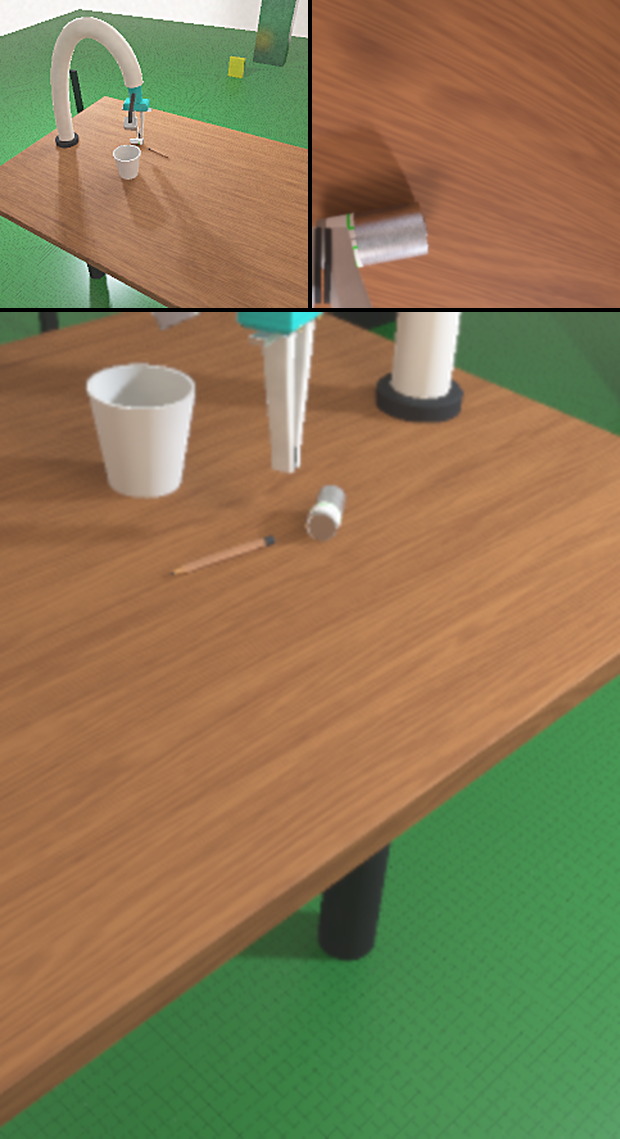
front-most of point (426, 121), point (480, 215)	point (426, 121)
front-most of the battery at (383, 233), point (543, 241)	the battery at (383, 233)
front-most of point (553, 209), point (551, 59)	point (551, 59)
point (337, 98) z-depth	16 centimetres
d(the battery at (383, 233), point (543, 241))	11 centimetres
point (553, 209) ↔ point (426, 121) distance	9 centimetres
